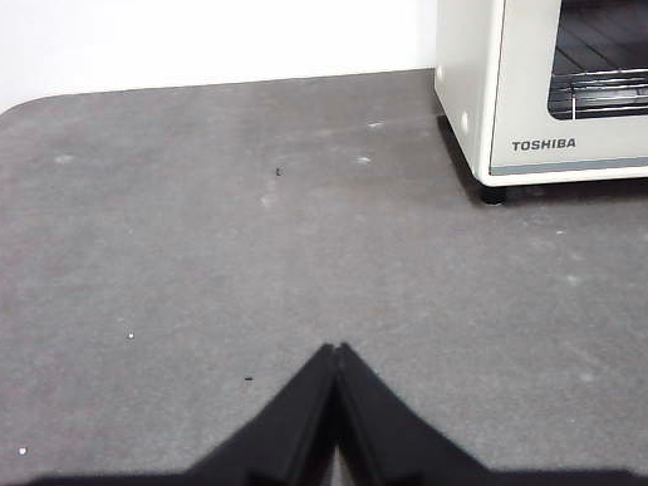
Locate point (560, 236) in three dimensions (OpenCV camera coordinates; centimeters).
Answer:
(15.6, -0.4, 37.5)

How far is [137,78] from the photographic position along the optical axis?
28.65 inches

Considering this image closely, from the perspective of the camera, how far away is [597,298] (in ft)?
1.05

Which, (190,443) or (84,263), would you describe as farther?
(84,263)

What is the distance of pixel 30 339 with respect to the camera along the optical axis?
325 millimetres

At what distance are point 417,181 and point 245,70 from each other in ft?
1.18

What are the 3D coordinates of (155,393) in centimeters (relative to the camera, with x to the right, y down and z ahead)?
(-8.3, 7.4, 28.3)

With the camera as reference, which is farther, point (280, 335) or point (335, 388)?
point (280, 335)

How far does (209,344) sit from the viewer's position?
311 mm

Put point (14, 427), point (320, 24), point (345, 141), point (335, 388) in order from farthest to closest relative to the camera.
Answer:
point (320, 24) → point (345, 141) → point (14, 427) → point (335, 388)

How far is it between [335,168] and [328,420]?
0.39m

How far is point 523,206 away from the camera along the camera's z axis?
41.1 centimetres

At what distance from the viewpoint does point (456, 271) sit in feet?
1.15

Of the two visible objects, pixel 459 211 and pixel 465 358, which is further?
pixel 459 211

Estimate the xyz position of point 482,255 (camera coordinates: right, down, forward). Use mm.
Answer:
(102, 8, 363)

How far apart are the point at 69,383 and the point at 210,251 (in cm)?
12.7

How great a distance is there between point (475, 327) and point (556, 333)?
0.136ft

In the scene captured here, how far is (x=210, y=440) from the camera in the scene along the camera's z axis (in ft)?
0.84

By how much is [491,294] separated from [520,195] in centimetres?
12.7

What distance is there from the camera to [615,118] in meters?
0.36

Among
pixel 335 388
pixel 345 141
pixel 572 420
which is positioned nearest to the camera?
pixel 335 388

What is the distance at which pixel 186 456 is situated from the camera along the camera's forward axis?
250mm

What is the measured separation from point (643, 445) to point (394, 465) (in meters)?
0.21
